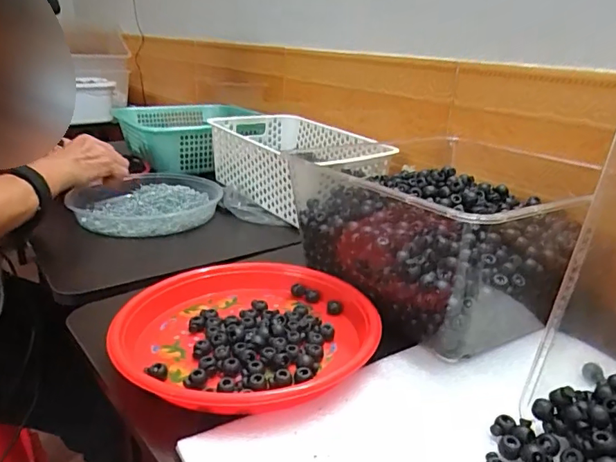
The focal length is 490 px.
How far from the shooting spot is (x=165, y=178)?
85.7 centimetres

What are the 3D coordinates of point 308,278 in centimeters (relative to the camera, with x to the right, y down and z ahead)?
(0.0, 5.3, 54.9)

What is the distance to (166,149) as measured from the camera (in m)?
0.930

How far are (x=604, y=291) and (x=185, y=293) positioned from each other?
0.450m

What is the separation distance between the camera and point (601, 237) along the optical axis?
0.503m

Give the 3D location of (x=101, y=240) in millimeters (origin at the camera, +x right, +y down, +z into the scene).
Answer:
(-296, 13, 709)

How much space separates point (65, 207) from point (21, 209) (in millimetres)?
142

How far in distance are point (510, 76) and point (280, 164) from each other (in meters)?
0.327

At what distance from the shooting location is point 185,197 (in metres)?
0.767

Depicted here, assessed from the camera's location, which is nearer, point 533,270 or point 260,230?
point 533,270

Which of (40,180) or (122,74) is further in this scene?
(122,74)

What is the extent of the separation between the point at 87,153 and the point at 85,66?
109.3cm

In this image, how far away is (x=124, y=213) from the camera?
720 mm

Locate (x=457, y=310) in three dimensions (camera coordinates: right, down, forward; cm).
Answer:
(12.7, 6.7, 41.9)

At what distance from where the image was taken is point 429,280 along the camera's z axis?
1.424ft

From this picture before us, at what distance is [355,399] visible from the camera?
40.2cm

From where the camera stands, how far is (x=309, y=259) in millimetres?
606

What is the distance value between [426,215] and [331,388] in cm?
20.0

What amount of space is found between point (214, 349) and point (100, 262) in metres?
0.330

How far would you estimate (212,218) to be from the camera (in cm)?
76.0

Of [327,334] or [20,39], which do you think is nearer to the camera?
[327,334]

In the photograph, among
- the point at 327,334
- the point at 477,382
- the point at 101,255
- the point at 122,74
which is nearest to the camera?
the point at 477,382

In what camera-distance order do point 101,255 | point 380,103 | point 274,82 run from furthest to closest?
point 274,82 > point 380,103 > point 101,255
